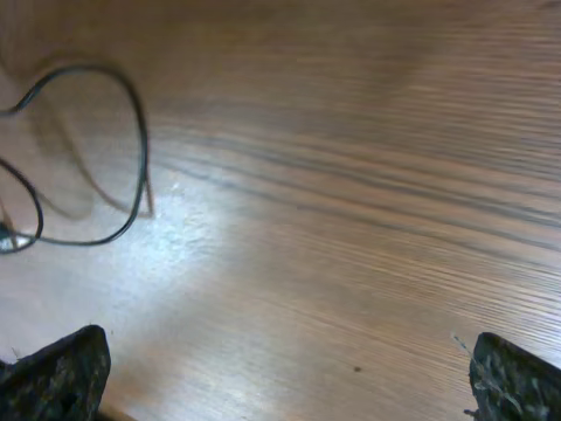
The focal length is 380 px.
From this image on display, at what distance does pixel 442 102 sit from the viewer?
5.76 inches

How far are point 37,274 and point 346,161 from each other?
33.2cm

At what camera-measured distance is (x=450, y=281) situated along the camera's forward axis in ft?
0.568

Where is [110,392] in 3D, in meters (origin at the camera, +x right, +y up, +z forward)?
(-0.173, -0.186, 0.392)

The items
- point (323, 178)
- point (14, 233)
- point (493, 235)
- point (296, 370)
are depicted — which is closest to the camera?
point (493, 235)

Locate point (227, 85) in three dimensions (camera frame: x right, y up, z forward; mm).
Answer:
(-26, 62, 190)

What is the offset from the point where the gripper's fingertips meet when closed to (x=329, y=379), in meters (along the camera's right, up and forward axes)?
(0.027, -0.071, 0.141)

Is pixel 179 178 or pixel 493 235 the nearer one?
pixel 493 235

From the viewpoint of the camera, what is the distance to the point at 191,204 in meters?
0.233

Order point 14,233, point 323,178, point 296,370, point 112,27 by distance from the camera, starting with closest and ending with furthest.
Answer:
point 323,178, point 112,27, point 296,370, point 14,233

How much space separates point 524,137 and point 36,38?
0.909 feet

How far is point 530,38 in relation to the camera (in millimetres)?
126

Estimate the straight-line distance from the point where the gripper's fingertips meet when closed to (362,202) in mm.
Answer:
99

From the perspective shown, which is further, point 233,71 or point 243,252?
point 243,252

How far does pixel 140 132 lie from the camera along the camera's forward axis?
230 millimetres

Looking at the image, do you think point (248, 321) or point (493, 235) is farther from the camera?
point (248, 321)

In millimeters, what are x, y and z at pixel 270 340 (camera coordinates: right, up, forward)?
(-6, -85, 247)

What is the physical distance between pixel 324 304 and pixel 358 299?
0.071ft

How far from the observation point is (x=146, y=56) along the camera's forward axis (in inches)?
8.12

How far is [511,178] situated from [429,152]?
3.3cm

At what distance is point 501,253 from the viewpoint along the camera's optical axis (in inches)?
6.20

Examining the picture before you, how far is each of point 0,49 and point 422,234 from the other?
0.297 metres

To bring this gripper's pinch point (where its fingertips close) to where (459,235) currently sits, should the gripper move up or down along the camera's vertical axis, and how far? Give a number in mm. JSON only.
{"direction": "up", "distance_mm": 24}

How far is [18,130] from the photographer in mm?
289

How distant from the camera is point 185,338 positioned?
0.956ft

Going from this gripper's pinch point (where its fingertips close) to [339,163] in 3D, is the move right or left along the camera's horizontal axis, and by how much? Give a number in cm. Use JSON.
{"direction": "right", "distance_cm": 2.5}

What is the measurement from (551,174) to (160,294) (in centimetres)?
25.1
